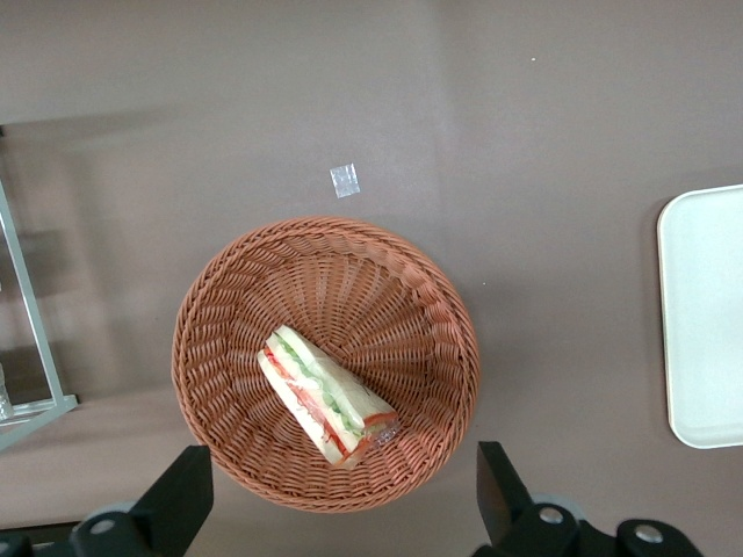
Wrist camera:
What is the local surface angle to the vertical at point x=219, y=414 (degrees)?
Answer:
26
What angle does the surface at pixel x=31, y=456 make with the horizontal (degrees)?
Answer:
0
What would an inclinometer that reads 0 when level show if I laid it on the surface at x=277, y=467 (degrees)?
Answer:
63
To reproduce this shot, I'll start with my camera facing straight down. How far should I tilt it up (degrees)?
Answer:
8
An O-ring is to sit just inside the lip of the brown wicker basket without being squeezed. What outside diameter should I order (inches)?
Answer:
10.9
